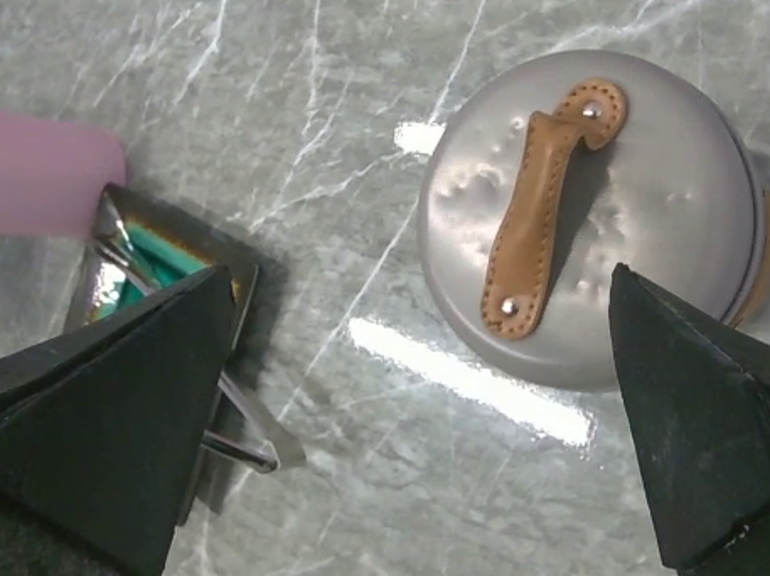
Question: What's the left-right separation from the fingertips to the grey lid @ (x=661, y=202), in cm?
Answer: Right 6.8 cm.

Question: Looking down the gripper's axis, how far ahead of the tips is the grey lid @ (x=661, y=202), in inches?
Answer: About 1.5 in.

